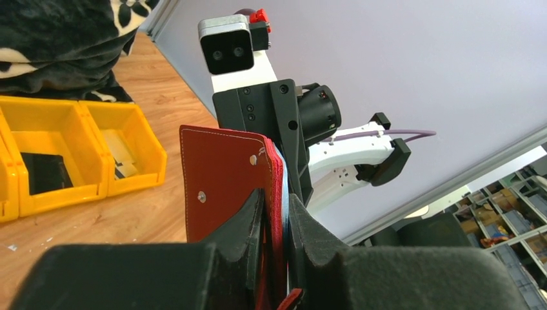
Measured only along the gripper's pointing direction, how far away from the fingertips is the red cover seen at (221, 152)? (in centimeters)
1.5 cm from the fingertips.
